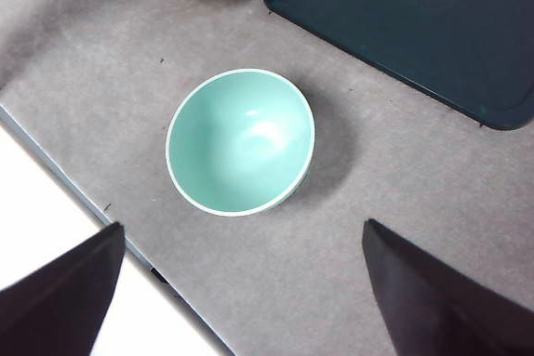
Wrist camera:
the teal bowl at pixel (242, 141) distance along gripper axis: 24.8 cm
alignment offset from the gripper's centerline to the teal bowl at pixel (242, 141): 0.2 cm to the left, 7.3 cm down
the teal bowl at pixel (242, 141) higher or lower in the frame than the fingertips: higher
